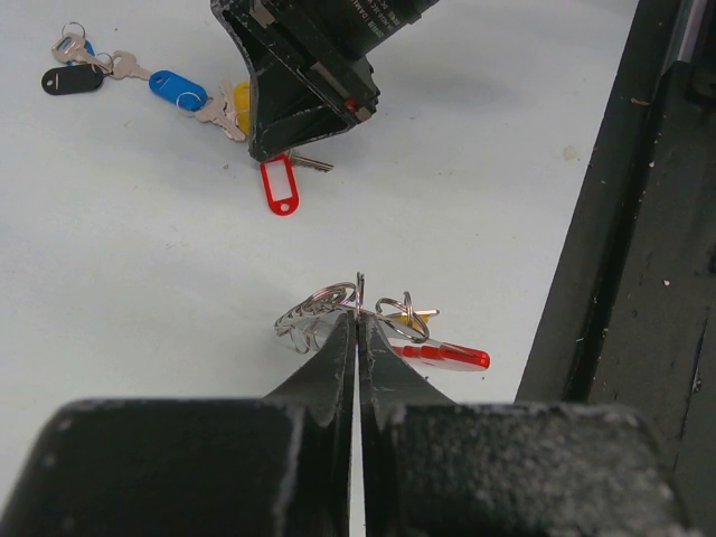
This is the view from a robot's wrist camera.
| camera range to the spot at pixel <141, 71> (inches) | 13.4 |
| camera range to the spot at pixel <251, 345> (inches) | 11.3 |
| camera range to the spot at pixel <465, 347> (inches) | 11.4 |
| camera range to the spot at pixel <666, 442> (inches) | 10.7 |
